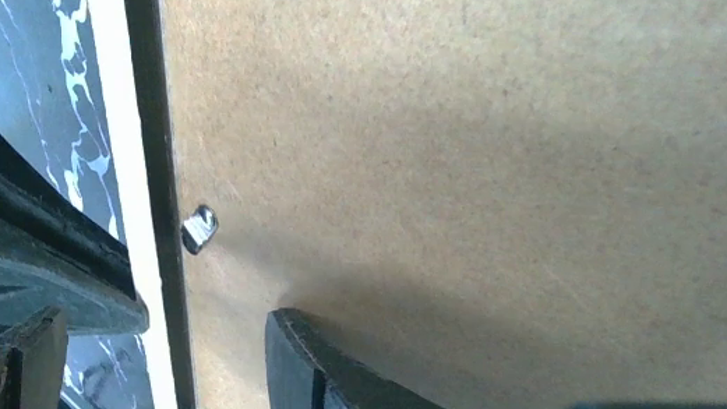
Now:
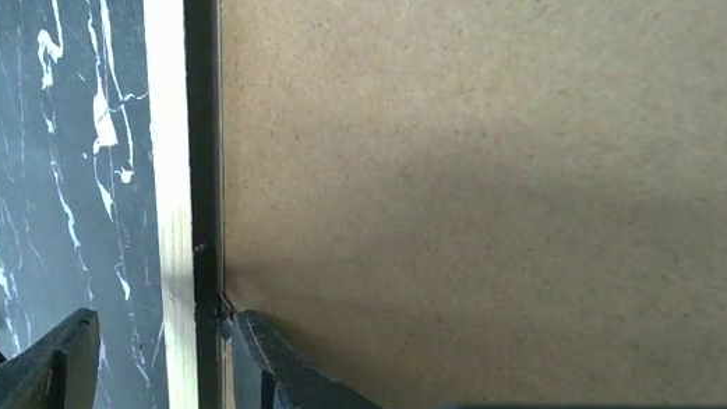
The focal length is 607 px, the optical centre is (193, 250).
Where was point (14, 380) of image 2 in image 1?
on the gripper
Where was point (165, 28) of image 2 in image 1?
out of view
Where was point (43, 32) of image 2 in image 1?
out of view
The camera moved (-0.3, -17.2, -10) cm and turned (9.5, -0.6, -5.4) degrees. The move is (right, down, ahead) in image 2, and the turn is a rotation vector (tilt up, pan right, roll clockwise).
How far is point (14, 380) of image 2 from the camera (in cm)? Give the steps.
Match in image 1: it moves with the camera, so can't triangulate
Estimated depth ~ 9.5 cm
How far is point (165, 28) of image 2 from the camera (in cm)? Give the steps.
Match in image 1: out of view, so can't triangulate
Estimated depth ~ 14.5 cm
